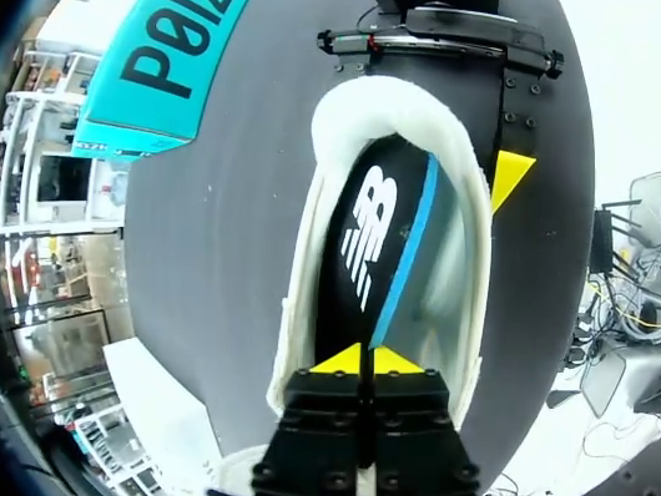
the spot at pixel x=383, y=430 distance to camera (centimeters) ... 6.1
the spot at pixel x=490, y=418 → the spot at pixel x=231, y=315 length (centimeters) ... 26.7
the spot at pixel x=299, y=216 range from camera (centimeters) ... 21.2
